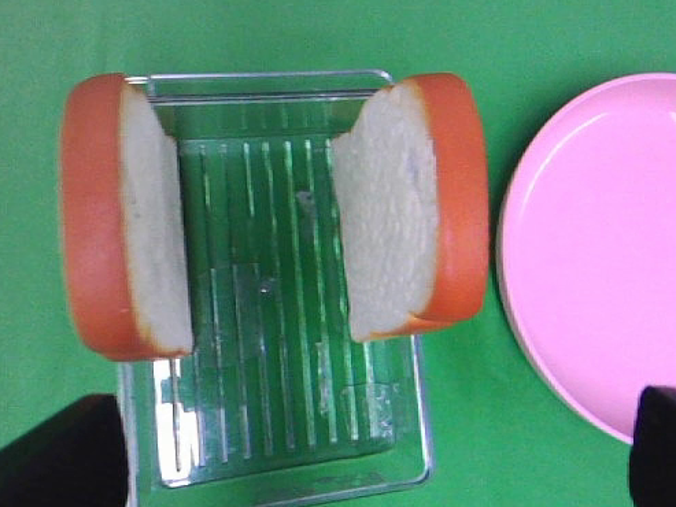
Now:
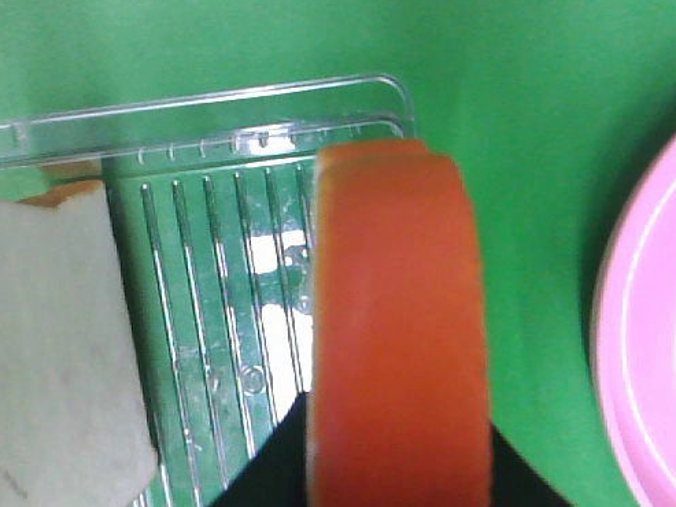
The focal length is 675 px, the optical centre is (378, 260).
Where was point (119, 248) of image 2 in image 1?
[179, 190]
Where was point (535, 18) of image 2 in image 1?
[456, 66]
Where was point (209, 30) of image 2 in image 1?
[252, 53]
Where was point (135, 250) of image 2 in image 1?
[190, 192]
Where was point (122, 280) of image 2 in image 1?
[179, 212]
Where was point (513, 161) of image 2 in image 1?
hidden
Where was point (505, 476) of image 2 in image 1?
on the gripper
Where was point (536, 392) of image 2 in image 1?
hidden
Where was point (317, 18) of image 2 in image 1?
[322, 53]
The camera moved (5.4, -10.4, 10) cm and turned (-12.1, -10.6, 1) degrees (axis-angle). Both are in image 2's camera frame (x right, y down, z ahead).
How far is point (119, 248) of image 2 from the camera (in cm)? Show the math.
Match in image 1: (179, 190)
Lens distortion: small
With the camera's turn undone = (179, 190) rotated by (12.1, 10.6, -1) degrees = (301, 48)
Disparity in y = 48 − 248 = -200 px
Pixels from centre = 48 − 260 = -212 px
Depth = (focal length × move down − pixels from centre × move ahead) ÷ disparity = (675 × (-10.4) − (-212) × 10) ÷ (-200) = (-7020 − (-2120)) ÷ (-200) = -4900 ÷ (-200) = 24.5 cm
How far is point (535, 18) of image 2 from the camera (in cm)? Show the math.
Match in image 1: (456, 66)
Lens distortion: small
With the camera's turn undone = (456, 66) rotated by (12.1, 10.6, -1) degrees = (596, -116)
Disparity in y = -116 − 18 = -134 px
Pixels from centre = -116 − 260 = -376 px
Depth = (focal length × move down − pixels from centre × move ahead) ÷ disparity = (675 × (-10.4) − (-376) × 10) ÷ (-134) = (-7020 − (-3760)) ÷ (-134) = -3260 ÷ (-134) = 24.3 cm
